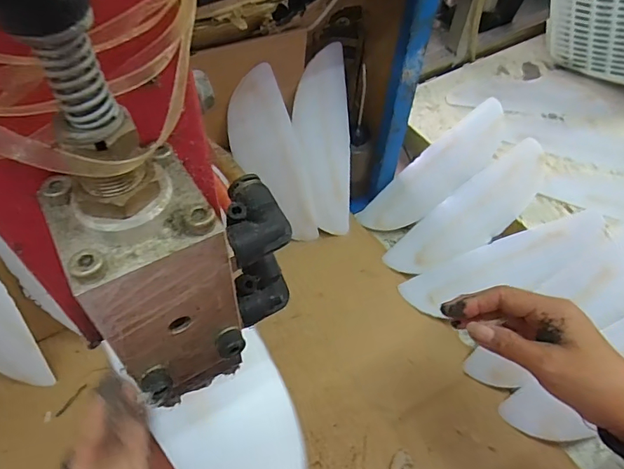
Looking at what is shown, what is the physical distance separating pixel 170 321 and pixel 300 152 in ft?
1.337

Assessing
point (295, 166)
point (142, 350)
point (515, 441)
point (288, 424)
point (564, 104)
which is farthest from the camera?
point (564, 104)

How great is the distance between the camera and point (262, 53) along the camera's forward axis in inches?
17.07

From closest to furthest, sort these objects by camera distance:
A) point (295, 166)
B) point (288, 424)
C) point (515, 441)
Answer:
point (288, 424)
point (515, 441)
point (295, 166)

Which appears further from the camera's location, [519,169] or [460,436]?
[519,169]

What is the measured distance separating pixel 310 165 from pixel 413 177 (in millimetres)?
149

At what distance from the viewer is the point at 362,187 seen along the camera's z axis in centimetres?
60.3

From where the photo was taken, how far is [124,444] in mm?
206

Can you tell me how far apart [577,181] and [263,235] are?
0.546 m

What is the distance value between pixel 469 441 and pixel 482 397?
0.047m

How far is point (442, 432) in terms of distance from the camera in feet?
1.436

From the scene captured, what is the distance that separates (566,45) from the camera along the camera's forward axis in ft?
2.178

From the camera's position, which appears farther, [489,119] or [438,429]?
[489,119]

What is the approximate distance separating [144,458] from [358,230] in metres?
0.414

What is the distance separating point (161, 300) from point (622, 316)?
495 millimetres

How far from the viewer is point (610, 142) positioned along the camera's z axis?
602mm

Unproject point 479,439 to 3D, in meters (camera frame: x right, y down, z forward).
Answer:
(0.157, 0.193, 0.432)

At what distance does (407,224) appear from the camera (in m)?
0.582

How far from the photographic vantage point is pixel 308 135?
505mm

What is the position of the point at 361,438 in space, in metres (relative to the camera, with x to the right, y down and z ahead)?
(0.046, 0.192, 0.427)

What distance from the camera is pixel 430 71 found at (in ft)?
2.263

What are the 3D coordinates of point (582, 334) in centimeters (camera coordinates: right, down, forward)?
(19.1, 7.0, 32.6)

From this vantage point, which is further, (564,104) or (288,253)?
(564,104)
